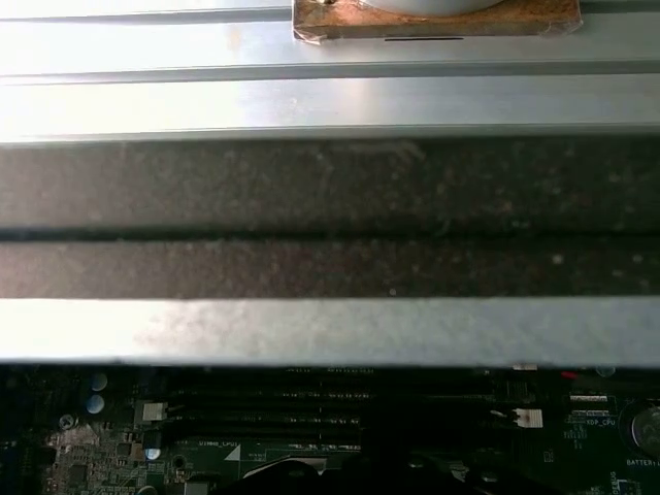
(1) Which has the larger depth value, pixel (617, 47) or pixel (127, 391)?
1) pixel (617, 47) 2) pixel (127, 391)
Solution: 1
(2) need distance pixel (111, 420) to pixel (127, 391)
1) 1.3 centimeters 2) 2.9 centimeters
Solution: 1
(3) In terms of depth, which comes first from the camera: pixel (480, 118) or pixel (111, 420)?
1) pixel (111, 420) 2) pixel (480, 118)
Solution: 1
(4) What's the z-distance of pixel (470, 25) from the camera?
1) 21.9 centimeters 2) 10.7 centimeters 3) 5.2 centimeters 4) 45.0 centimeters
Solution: 1
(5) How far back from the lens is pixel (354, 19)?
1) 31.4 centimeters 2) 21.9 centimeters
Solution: 2
